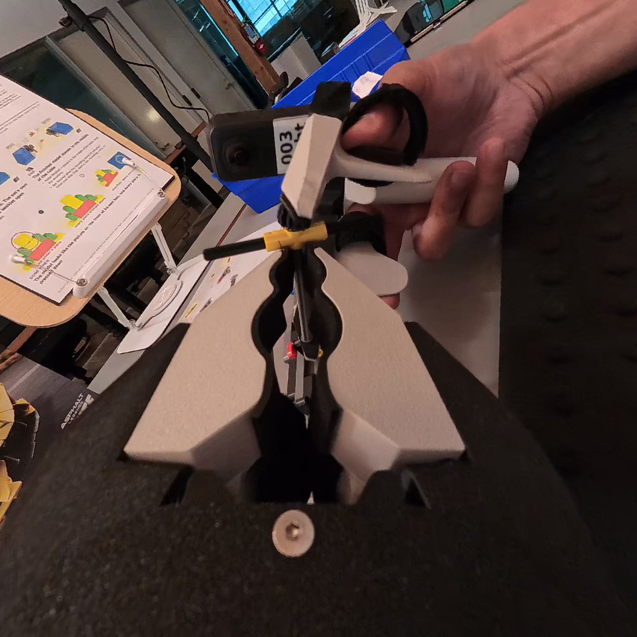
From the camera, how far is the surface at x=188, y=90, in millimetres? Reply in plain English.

It's roughly 4560 millimeters from the lens.

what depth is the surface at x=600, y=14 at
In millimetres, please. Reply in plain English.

Roughly 192 millimeters from the viewpoint.

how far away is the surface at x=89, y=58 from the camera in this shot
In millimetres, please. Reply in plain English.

Roughly 3592 millimeters from the viewpoint.

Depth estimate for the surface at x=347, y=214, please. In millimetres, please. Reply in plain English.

Approximately 213 millimeters.

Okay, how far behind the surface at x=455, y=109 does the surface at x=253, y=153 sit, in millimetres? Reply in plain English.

Roughly 38 millimeters farther from the camera.

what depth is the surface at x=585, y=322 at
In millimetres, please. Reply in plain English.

Close to 153 millimeters.

